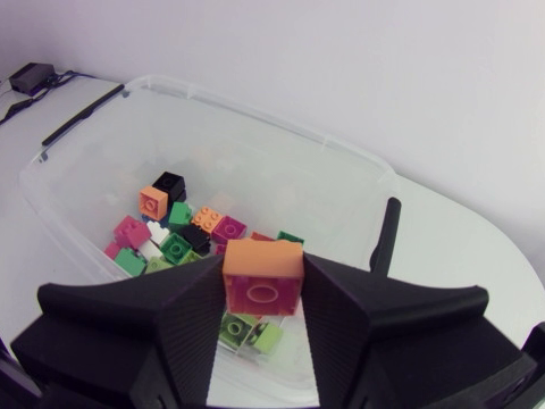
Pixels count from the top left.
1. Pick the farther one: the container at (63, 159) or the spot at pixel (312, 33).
the spot at pixel (312, 33)
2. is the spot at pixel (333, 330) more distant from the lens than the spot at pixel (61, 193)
no
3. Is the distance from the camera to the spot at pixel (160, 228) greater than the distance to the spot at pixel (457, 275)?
no
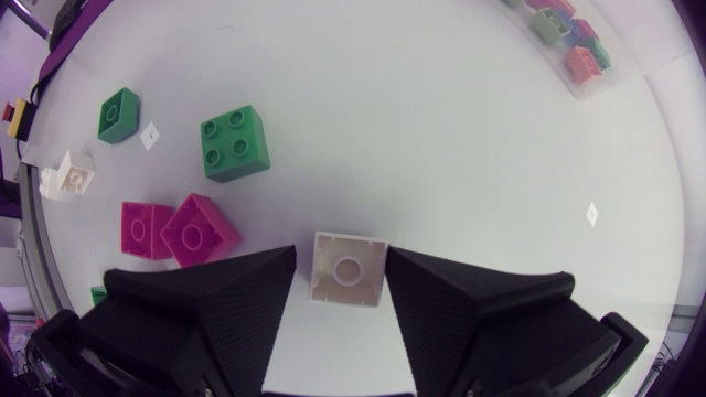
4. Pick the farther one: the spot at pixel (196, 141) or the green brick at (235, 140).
the spot at pixel (196, 141)
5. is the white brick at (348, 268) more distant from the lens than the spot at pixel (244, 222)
no
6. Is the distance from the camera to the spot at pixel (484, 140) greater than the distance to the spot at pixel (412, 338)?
yes
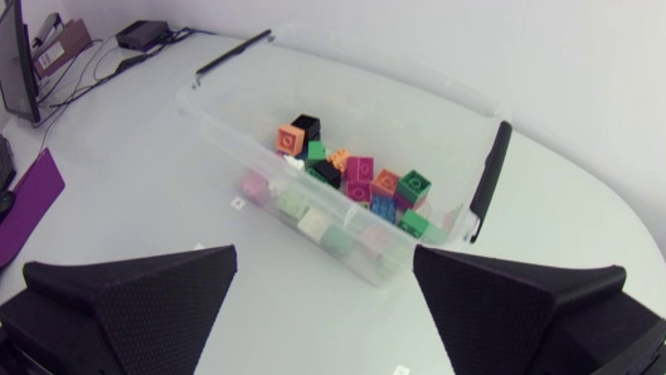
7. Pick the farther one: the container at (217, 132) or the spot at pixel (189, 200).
the spot at pixel (189, 200)
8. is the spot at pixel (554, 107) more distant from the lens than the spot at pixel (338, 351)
yes
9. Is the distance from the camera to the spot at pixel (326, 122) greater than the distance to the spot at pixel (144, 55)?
no
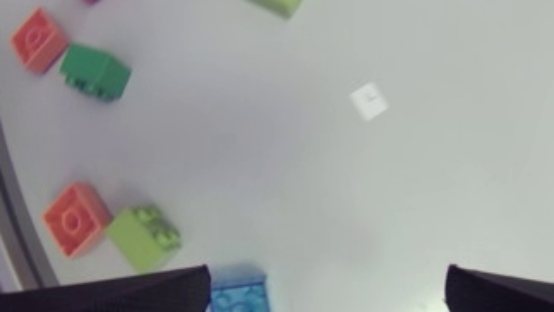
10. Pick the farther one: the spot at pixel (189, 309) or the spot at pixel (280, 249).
the spot at pixel (280, 249)
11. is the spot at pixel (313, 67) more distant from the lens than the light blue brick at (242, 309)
yes
